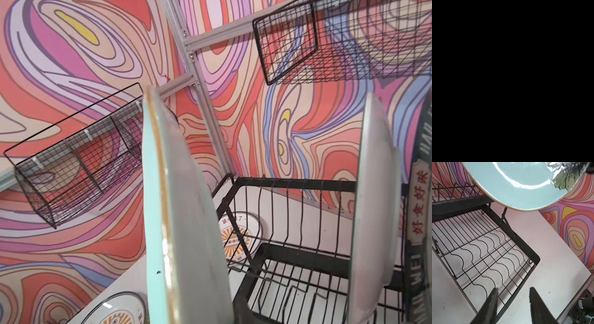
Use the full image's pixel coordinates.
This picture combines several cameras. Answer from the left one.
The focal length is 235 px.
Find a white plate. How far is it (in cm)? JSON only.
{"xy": [371, 215], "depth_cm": 14.4}
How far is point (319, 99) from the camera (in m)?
0.528
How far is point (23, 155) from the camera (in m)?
0.563
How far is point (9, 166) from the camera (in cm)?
54.9
